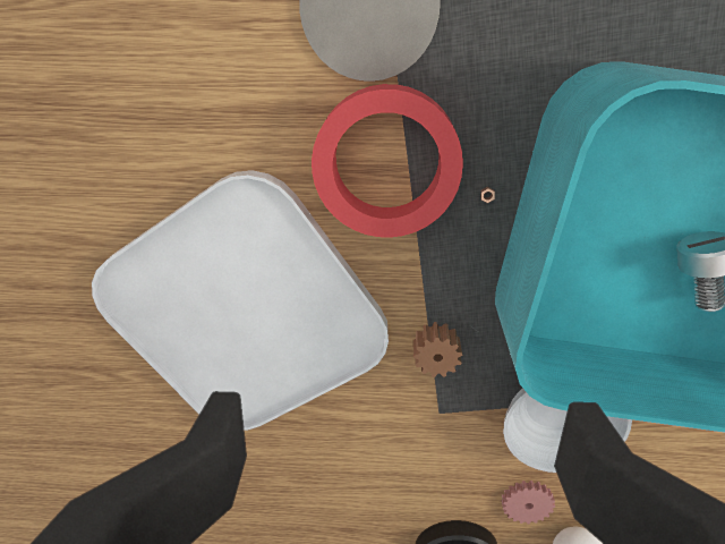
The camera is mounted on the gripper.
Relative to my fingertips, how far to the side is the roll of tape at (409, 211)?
Right 0.7 in
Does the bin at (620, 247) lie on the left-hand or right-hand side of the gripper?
Right
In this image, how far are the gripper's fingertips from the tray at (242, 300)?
13.4 in
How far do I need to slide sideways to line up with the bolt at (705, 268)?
Right 8.9 in
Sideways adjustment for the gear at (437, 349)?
Right 1.8 in
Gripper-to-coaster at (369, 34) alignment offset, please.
Left 0.5 in / up 3.1 in
